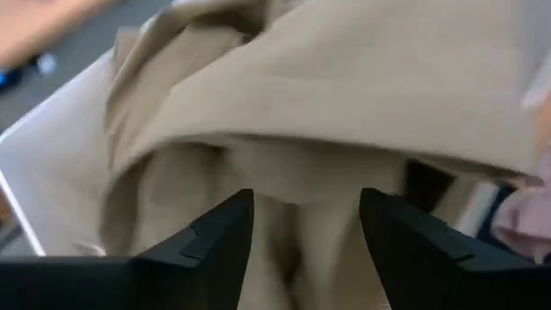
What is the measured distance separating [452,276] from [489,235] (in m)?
0.312

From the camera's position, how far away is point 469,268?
0.177ft

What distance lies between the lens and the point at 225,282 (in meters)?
0.070

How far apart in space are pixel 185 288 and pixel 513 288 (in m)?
0.051

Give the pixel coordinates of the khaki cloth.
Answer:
[345, 80]

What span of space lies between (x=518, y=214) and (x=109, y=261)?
37.7cm

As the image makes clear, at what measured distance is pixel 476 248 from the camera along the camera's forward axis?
0.204ft

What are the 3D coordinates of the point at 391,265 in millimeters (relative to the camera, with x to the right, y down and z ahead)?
(32, 31, 82)

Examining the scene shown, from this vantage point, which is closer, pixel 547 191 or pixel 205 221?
pixel 205 221

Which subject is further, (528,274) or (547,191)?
(547,191)

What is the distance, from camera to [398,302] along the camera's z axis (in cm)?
7.9

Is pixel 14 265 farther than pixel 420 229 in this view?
No

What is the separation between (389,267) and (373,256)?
0.45 inches

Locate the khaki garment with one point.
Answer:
(290,171)

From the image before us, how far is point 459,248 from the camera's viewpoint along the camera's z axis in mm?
62

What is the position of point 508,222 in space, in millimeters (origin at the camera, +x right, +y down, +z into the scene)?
(236, 68, 295)

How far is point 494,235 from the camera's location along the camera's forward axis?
0.298 meters

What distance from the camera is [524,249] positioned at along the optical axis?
0.278m

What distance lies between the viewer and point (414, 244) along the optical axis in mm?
70
